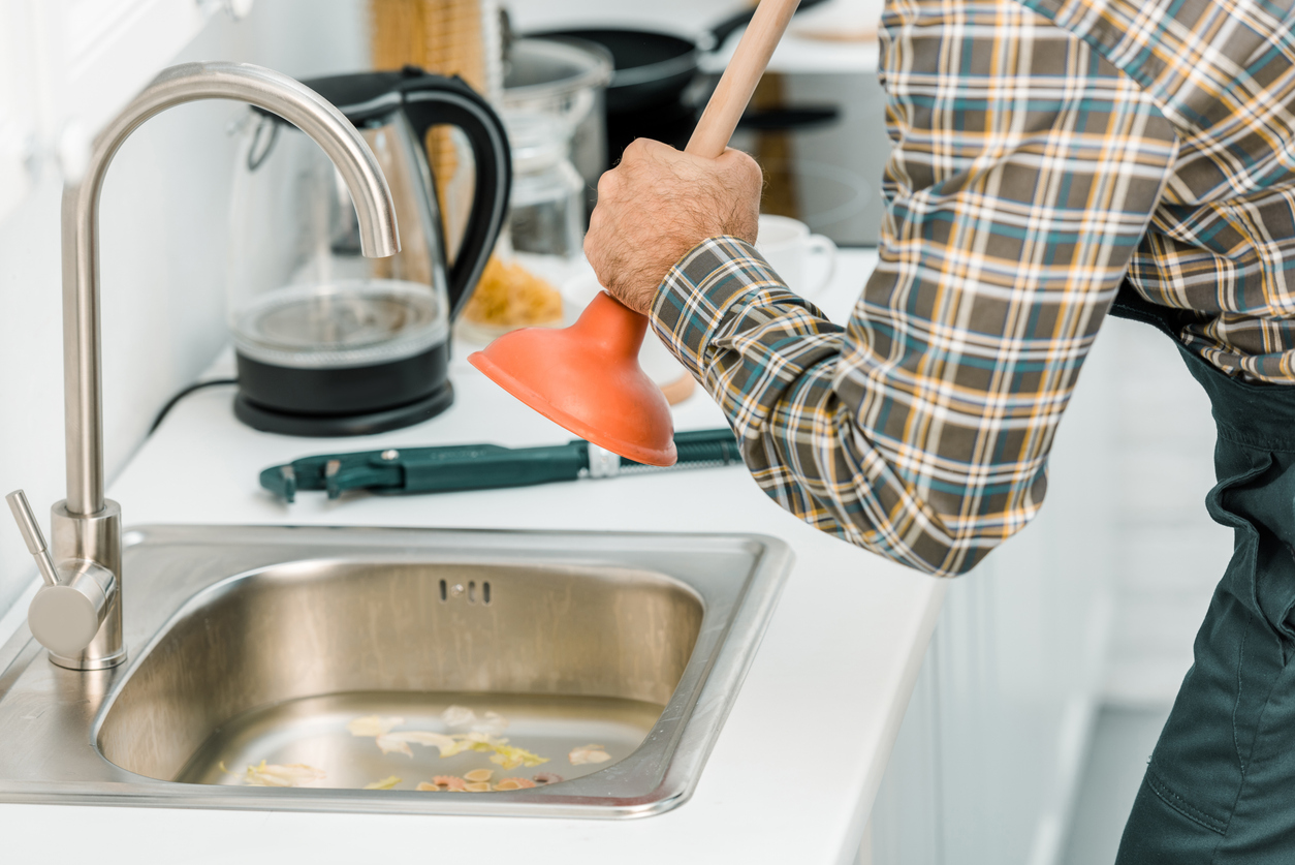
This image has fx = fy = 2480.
Q: Straight-line distance, the orange rubber plunger cup at pixel 587,380 to the black power cord at pixel 183,396? Reply in plain English.
A: 0.52 m or so.
Q: For my depth test, please say which of the shirt cuff at pixel 707,295 and the glass jar at pixel 544,187 is the farther object. Reply in plain English.
A: The glass jar is further away.
Q: From the camera's viewpoint, is the orange rubber plunger cup at pixel 587,380 closer in than the electric kettle? True or false?
A: True.
